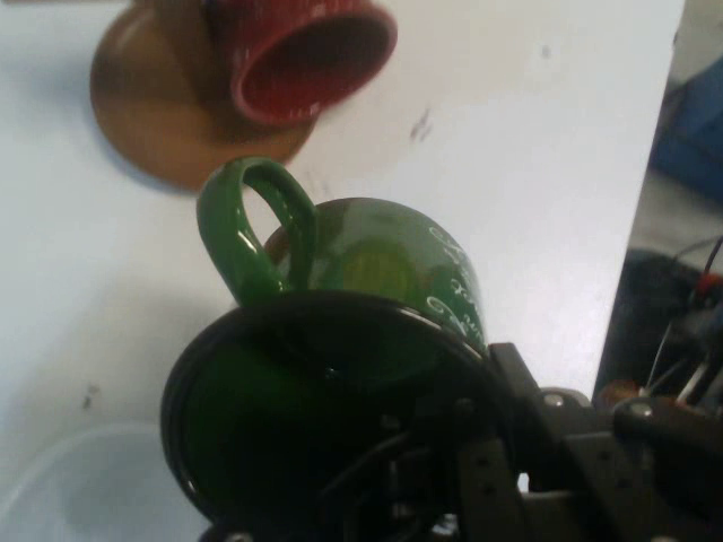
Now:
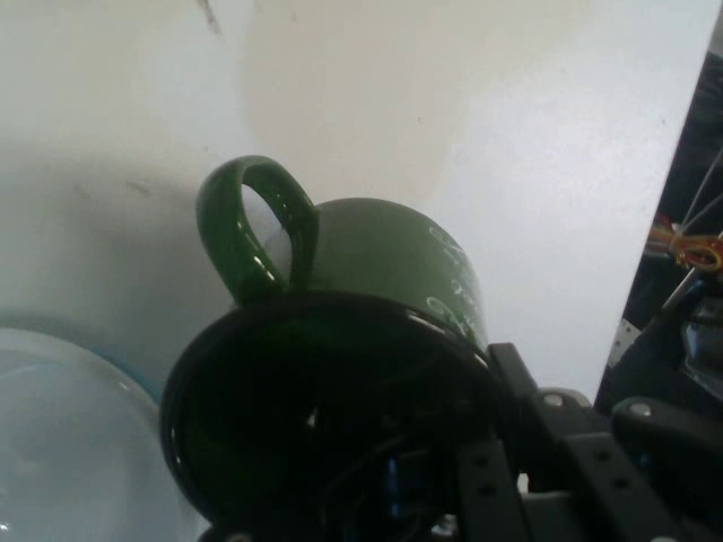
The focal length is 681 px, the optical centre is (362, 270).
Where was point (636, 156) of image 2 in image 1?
[583, 321]
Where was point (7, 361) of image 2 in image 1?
[122, 463]
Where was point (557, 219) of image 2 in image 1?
[529, 365]
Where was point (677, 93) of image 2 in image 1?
[608, 279]
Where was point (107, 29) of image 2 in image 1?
hidden
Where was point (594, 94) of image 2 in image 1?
[550, 278]
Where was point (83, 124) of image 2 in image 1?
[196, 291]
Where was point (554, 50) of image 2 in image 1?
[520, 248]
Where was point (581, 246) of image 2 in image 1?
[548, 386]
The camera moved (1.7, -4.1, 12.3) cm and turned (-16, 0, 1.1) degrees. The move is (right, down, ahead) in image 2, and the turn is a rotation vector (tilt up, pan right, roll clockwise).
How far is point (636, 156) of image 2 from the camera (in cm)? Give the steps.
Match in image 1: (583, 321)
Lens distortion: small
With the camera's turn undone = (583, 321) rotated by (16, 0, -1.1) degrees = (586, 124)
Disparity in x = 586 − 636 = -50 px
Pixels from centre = 586 − 362 = 224 px
Depth = (focal length × move right − pixels from centre × move ahead) / disparity = (681 × 1.7 − 224 × 12.3) / (-50) = (1157.7 − 2755.2) / (-50) = -1597.5 / (-50) = 31.9 cm
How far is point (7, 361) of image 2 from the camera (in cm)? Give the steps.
Match in image 1: (122, 463)
Lens distortion: small
With the camera's turn undone = (122, 463) rotated by (16, 0, -1.1) degrees = (133, 272)
Disparity in x = 133 − 7 = 126 px
Pixels from centre = 133 − 362 = -229 px
Depth = (focal length × move right − pixels from centre × move ahead) / disparity = (681 × 1.7 − (-229) × 12.3) / 126 = (1157.7 − (-2816.7)) / 126 = 3974.4 / 126 = 31.5 cm
